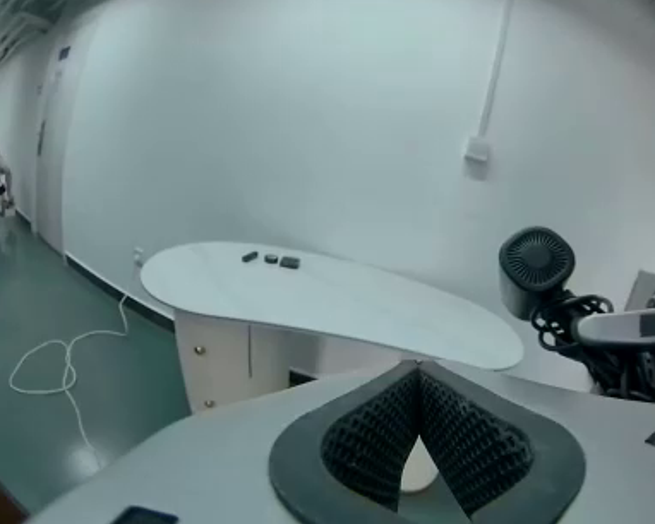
Query: Camera distance of pixel (511,281)?
Result: About 198 millimeters.
Query: Estimate the camera's range to pixel (463,161).
Result: About 867 millimeters.
Query: From the camera, how far is pixel (540,127)?
Result: About 711 millimeters.
Query: Hey, which is nearer the camera, pixel (180,327) or pixel (235,115)?
Result: Pixel (180,327).
